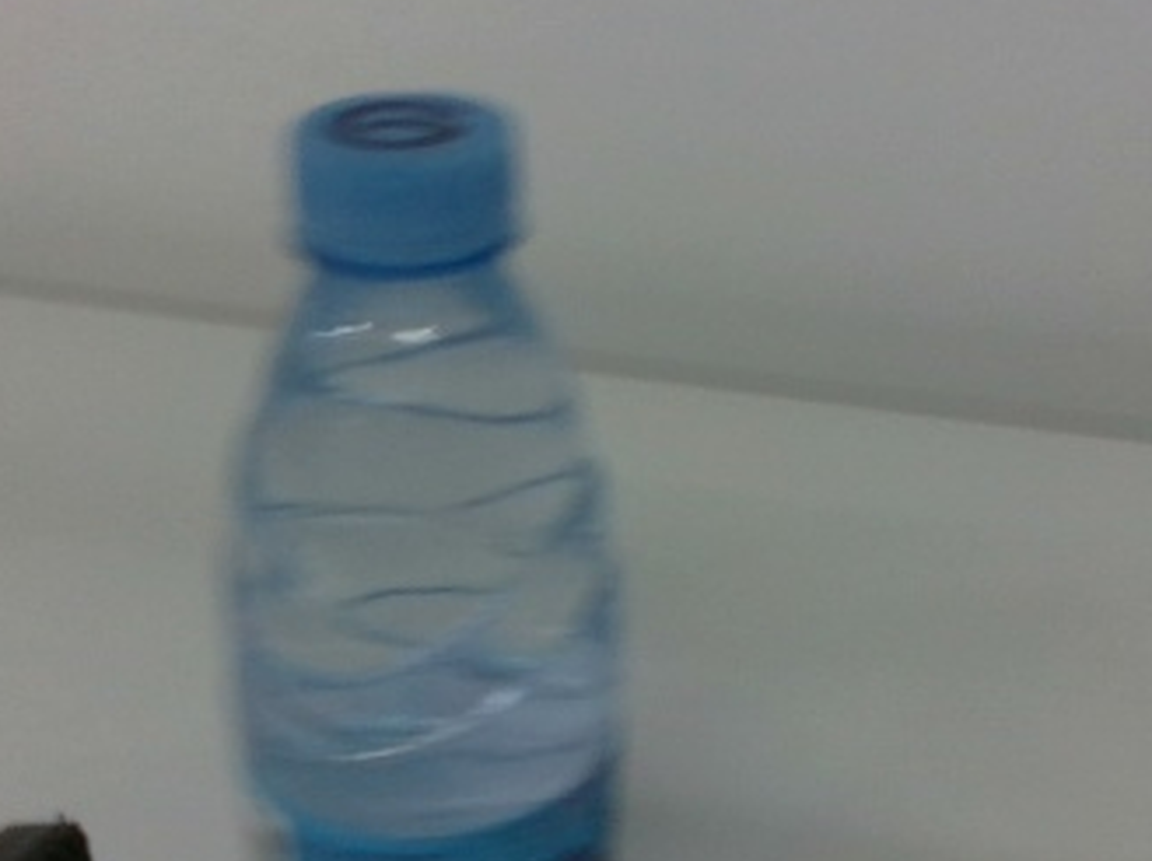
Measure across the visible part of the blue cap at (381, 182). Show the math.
Physical span ≈ 3.1 cm
Edge pixels: (299, 182), (509, 182)
Span in pixels = 509 − 299 = 210 px
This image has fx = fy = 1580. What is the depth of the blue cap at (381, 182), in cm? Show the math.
Depth = focal length × physical span ÷ span in pixels = 1580 × 3.1 ÷ 210 = 23.3 cm
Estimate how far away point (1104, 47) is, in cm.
48.8
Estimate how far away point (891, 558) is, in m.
0.431
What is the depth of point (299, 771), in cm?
25.1
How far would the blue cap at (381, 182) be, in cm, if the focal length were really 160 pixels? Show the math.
Depth = focal length × physical span ÷ span in pixels = 160 × 3.1 ÷ 210 = 2.4 cm
